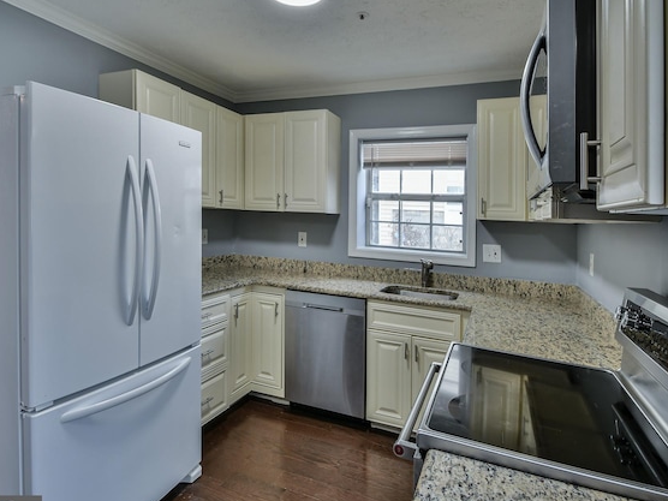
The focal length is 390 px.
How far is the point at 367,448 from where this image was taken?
2369 millimetres

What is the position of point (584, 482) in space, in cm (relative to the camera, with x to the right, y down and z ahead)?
(45, 41, 71)

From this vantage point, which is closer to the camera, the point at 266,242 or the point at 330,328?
the point at 330,328

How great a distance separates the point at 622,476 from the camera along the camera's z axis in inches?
28.5

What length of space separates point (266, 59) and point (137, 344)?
76.3 inches

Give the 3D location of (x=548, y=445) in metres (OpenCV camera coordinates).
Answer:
(0.45, 0.40, 0.82)

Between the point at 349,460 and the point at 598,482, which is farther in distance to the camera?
the point at 349,460

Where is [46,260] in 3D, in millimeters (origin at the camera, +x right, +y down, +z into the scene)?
(-957, 30, 1284)

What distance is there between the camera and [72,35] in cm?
205

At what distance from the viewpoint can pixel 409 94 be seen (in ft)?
9.43

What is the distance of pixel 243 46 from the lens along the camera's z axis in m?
2.33

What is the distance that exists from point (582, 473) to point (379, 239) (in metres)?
2.49

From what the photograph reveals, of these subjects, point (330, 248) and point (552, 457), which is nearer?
point (552, 457)

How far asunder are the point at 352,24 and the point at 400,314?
168 cm

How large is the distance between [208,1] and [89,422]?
74.7 inches

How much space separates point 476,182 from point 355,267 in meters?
1.12

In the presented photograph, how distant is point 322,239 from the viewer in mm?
3213

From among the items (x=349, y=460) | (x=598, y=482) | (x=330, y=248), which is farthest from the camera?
(x=330, y=248)

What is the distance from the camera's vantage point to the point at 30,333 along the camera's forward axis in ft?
4.14

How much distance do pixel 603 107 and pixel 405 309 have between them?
6.02 feet

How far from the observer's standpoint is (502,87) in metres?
2.63

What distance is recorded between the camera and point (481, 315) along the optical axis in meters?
2.01

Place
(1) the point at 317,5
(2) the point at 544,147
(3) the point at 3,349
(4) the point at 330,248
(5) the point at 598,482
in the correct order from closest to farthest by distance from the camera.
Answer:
(5) the point at 598,482 < (2) the point at 544,147 < (3) the point at 3,349 < (1) the point at 317,5 < (4) the point at 330,248
